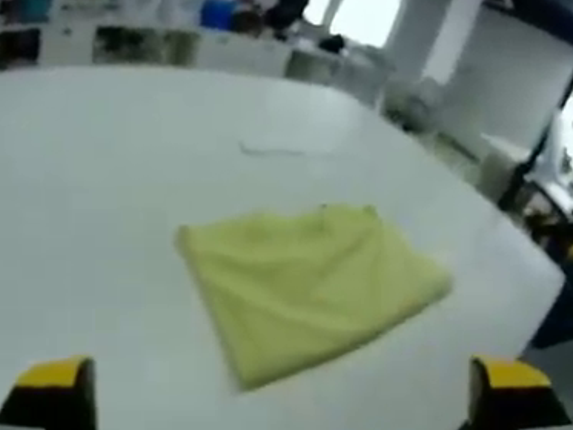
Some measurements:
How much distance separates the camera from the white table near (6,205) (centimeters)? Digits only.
32.2
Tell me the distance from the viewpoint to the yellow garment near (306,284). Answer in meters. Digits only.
0.388
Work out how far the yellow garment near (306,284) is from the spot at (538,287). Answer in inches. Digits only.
23.6
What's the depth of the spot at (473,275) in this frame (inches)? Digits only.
20.8
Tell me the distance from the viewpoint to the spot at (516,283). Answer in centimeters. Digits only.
56.0
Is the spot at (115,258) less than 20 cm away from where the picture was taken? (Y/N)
N
